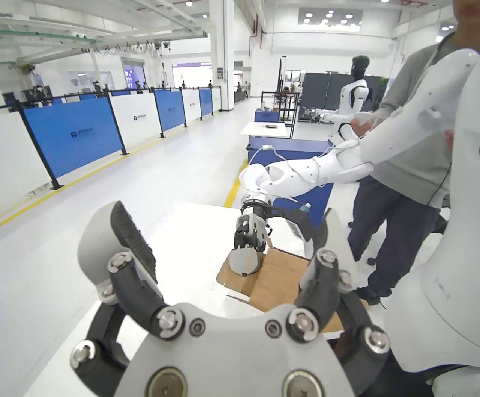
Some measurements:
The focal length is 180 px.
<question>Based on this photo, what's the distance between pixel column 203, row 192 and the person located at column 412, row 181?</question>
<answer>Approximately 1.96 metres</answer>
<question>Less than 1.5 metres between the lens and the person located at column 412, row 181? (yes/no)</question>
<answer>Yes</answer>
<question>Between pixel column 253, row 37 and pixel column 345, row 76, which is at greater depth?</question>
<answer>Pixel column 253, row 37</answer>
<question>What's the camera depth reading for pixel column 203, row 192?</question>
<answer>Approximately 2.30 metres</answer>
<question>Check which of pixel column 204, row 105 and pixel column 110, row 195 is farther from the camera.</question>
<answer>Pixel column 204, row 105</answer>
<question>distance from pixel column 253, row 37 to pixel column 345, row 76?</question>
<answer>Approximately 3.42 metres</answer>
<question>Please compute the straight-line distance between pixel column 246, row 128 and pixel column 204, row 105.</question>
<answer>Approximately 4.45 metres</answer>
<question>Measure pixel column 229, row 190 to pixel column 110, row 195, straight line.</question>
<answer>Approximately 1.51 metres</answer>
